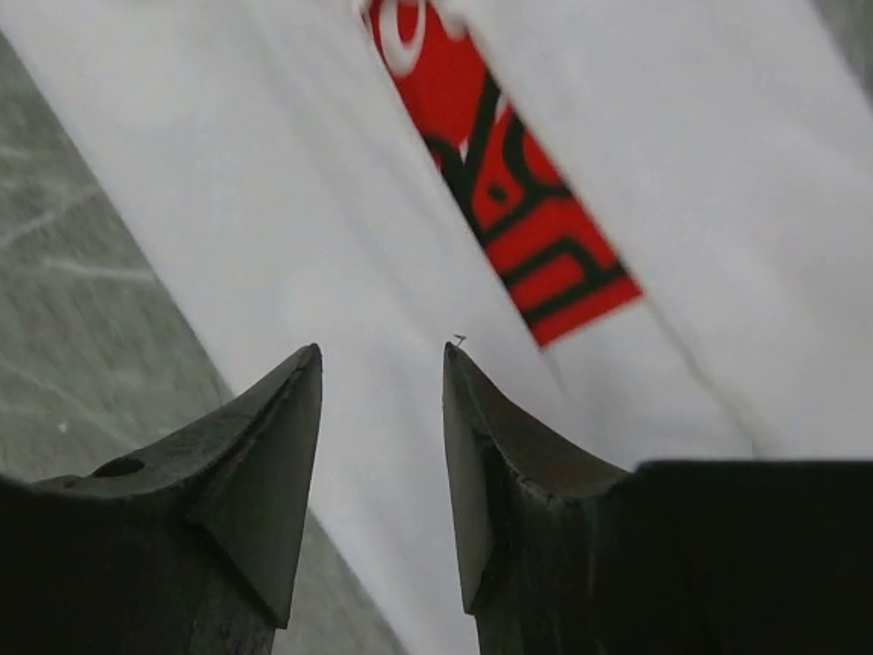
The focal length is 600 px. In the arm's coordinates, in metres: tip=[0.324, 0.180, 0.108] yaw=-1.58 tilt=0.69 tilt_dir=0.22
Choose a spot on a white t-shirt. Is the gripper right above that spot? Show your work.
White t-shirt: at (209, 65)
Where the gripper would land: (433, 287)
Offset right in the image ≈ -0.091 m
Offset up in the image ≈ 0.087 m
Image right, in the arm's axes = (cos(yaw), sin(yaw)) = (cos(-1.58), sin(-1.58)) = (-0.009, -1.000)
Image up, in the arm's axes = (-sin(yaw), cos(yaw)) = (1.000, -0.009)
Move = offset right × image right + offset up × image up = -0.091 × (-0.009, -1.000) + 0.087 × (1.000, -0.009) = (0.088, 0.090) m
New position = tip + move = (0.324, 0.180) + (0.088, 0.090) = (0.412, 0.270) m
Distance to move = √(0.088² + 0.090²) = 0.126 m
Lined up (within 0.02 m)? 0.126 ≥ 0.02, so no
